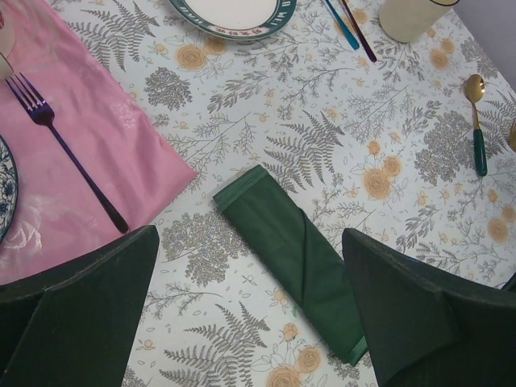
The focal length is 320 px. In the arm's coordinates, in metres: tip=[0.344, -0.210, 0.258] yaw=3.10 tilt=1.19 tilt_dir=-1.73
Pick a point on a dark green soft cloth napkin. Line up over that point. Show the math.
Dark green soft cloth napkin: pixel (275, 227)
Going straight down, the gripper lands at: (198, 268)
Error right in the picture ≈ 0.086 m
Error up in the picture ≈ 0.048 m
Picture right, in the arm's axes = (cos(yaw), sin(yaw)) = (cos(3.10), sin(3.10)) = (-0.999, 0.042)
Picture up, in the arm's axes = (-sin(yaw), cos(yaw)) = (-0.042, -0.999)
Move = error right · picture right + error up · picture up = 0.086 · (-0.999, 0.042) + 0.048 · (-0.042, -0.999) = (-0.088, -0.044) m
New position = tip + move = (0.344, -0.210) + (-0.088, -0.044) = (0.256, -0.254) m
Distance to move = √((-0.088)² + (-0.044)²) = 0.098 m
Already lined up (within 0.02 m)? 0.098 ≥ 0.02, so no
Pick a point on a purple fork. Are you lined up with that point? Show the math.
Purple fork: pixel (31, 100)
Going straight down, the gripper lands at: (198, 268)
Error right in the picture ≈ -0.201 m
Error up in the picture ≈ 0.182 m
Picture right, in the arm's axes = (cos(yaw), sin(yaw)) = (cos(3.10), sin(3.10)) = (-0.999, 0.042)
Picture up, in the arm's axes = (-sin(yaw), cos(yaw)) = (-0.042, -0.999)
Move = error right · picture right + error up · picture up = -0.201 · (-0.999, 0.042) + 0.182 · (-0.042, -0.999) = (0.193, -0.190) m
New position = tip + move = (0.344, -0.210) + (0.193, -0.190) = (0.537, -0.400) m
Distance to move = √(0.193² + (-0.190)²) = 0.271 m
Lined up (within 0.02 m)? 0.271 ≥ 0.02, so no
